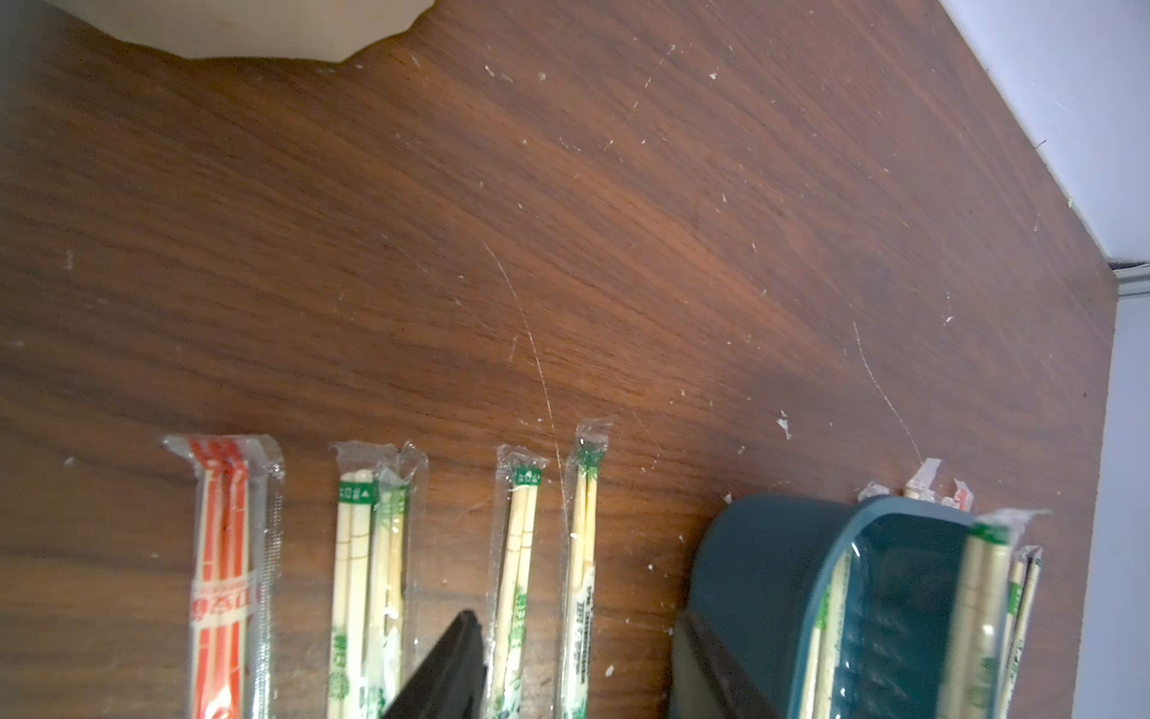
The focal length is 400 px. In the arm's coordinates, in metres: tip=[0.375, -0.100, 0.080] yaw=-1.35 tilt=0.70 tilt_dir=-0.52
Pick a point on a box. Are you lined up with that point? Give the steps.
Box: pixel (759, 573)
Spot straight below the gripper: (495, 540)
Error right in the picture ≈ 0.088 m
Error up in the picture ≈ -0.013 m
Picture right, in the arm's axes = (cos(yaw), sin(yaw)) = (cos(-1.35), sin(-1.35)) = (0.219, -0.976)
Picture up, in the arm's axes = (-sin(yaw), cos(yaw)) = (0.976, 0.219)
Move = error right × picture right + error up × picture up = 0.088 × (0.219, -0.976) + (-0.013) × (0.976, 0.219) = (0.007, -0.089) m
Goal = tip + move = (0.375, -0.100) + (0.007, -0.089) = (0.382, -0.189) m
Length of the move = √(0.007² + (-0.089)²) = 0.089 m
Lined up (within 0.02 m)? 0.089 ≥ 0.02, so no
